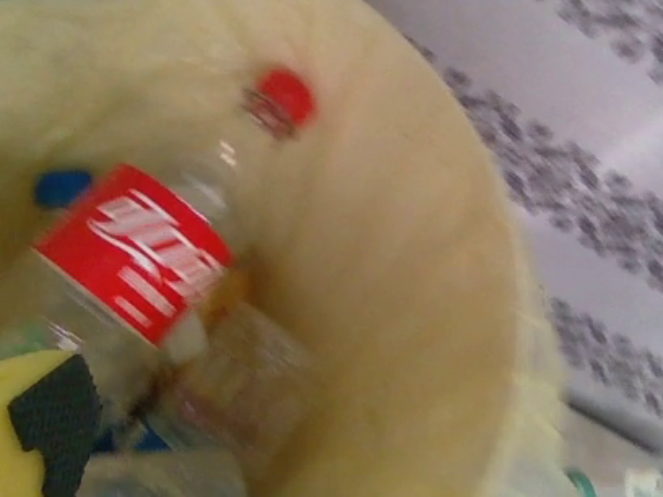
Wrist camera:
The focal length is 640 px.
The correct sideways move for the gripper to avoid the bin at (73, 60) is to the right.
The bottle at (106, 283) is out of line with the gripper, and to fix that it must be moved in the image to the right.
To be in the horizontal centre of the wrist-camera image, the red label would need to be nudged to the right.
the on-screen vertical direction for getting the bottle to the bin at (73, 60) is up
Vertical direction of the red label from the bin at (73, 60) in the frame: down
